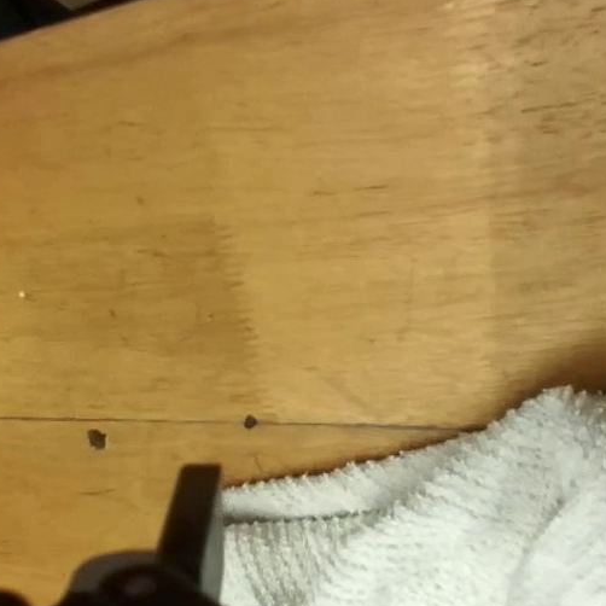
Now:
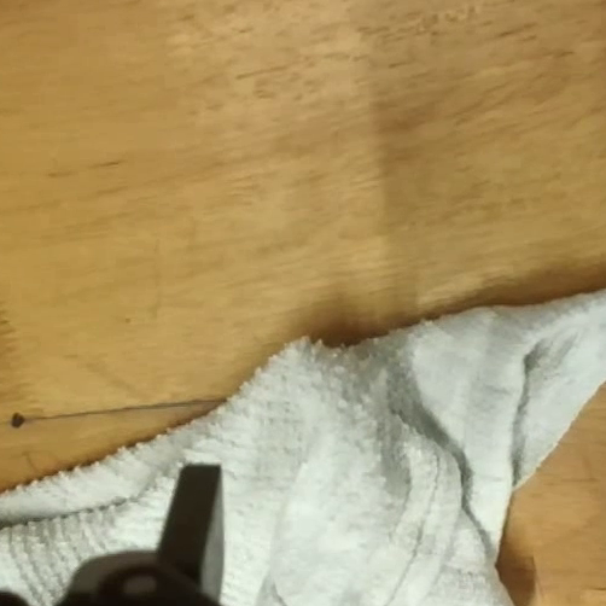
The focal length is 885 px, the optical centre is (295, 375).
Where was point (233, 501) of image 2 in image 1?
[467, 536]
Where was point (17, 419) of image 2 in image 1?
[250, 421]
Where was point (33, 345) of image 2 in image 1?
[274, 354]
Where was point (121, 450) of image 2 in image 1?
[350, 465]
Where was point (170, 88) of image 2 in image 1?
[449, 117]
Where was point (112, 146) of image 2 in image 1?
[380, 170]
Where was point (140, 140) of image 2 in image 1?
[410, 167]
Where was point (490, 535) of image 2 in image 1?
out of view
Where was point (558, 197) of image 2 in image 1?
out of view
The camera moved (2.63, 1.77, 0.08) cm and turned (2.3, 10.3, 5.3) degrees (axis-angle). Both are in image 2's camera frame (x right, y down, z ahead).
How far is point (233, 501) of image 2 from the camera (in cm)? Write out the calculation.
Match in image 1: (467, 536)
Lens distortion: small
With the camera's turn undone = (467, 536) rotated by (-2.3, -10.3, -5.3) degrees = (322, 560)
Disparity in x = 322 - 233 = 89 px
Pixels from centre = 322 - 295 = 27 px
Depth = (focal length * move right - pixels from centre * move ahead) / disparity = (885 * 2.63 - 27 * 0.08) / 89 = (2327.55 - 2.16) / 89 = 2325.39 / 89 = 26.1 cm
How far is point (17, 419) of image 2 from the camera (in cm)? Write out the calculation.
Match in image 1: (250, 421)
Lens distortion: small
With the camera's turn undone = (250, 421) rotated by (-2.3, -10.3, -5.3) degrees = (93, 470)
Disparity in x = 93 - 17 = 76 px
Pixels from centre = 93 - 295 = -202 px
Depth = (focal length * move right - pixels from centre * move ahead) / disparity = (885 * 2.63 - (-202) * 0.08) / 76 = (2327.55 - (-16.16)) / 76 = 2343.71 / 76 = 30.8 cm
